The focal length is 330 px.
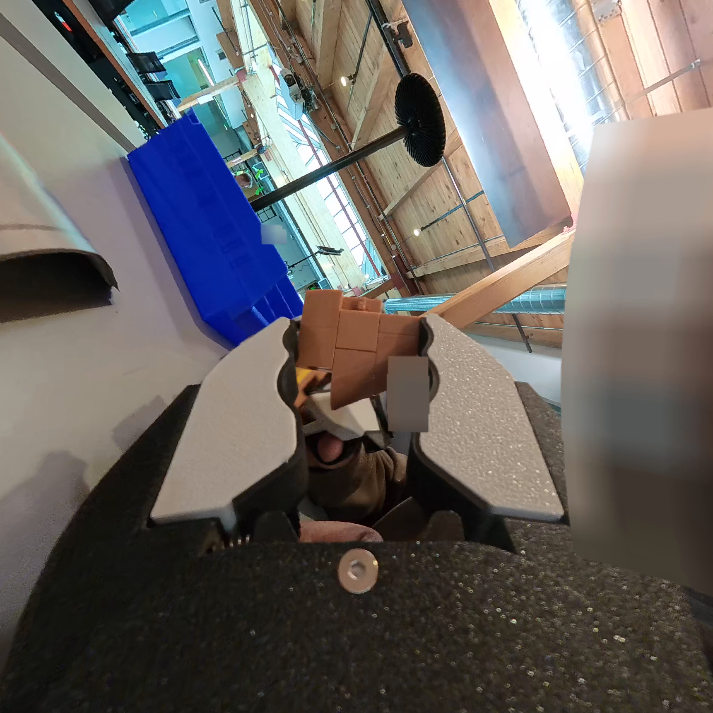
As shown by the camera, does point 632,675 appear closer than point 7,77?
Yes

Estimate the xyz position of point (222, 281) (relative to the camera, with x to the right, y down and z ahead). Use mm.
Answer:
(-140, -81, 351)

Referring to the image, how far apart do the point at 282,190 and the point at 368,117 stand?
4.292m

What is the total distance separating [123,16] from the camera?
4775 mm

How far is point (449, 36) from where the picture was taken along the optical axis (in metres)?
1.972

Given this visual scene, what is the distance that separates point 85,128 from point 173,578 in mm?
451

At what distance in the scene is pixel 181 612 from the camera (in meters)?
0.048

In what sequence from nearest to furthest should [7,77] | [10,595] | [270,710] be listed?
[270,710] → [10,595] → [7,77]

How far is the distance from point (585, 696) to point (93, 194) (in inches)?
14.11

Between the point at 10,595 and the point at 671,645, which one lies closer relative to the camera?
the point at 671,645

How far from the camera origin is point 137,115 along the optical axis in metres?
2.244

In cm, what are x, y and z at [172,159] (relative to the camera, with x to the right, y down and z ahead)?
(-22.4, -24.3, 40.2)

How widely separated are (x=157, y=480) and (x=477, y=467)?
0.065 meters

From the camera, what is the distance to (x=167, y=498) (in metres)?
0.065

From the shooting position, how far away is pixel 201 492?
6.6cm

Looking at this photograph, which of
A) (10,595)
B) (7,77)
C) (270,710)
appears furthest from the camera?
(7,77)

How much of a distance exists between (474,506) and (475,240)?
15.895 feet

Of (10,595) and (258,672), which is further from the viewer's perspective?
(10,595)

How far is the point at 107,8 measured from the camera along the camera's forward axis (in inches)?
85.76

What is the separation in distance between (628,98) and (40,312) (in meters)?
2.974

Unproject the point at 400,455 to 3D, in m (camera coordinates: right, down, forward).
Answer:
(0.063, 0.135, 0.469)

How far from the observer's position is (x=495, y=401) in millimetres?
85

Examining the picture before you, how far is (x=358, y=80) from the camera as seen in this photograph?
4783mm
